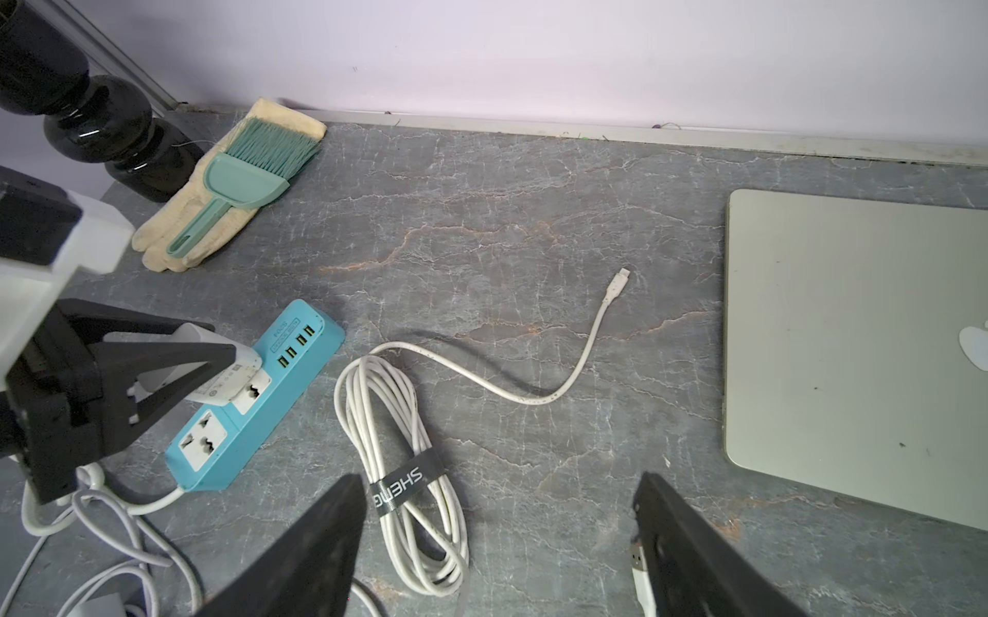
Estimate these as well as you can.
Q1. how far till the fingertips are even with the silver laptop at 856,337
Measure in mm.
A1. About 144 mm.

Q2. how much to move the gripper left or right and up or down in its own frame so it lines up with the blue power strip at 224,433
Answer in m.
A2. 0.215 m to the left, then 0.121 m down.

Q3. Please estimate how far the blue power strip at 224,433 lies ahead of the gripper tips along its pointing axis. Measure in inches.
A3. About 5.4 in.

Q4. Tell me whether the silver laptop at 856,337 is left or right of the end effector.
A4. Right.

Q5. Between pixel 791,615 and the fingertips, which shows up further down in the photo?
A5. Pixel 791,615.

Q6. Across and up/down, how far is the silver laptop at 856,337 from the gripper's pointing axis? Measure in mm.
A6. 251 mm to the right, then 39 mm down.

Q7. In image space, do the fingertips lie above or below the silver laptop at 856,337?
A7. Below.

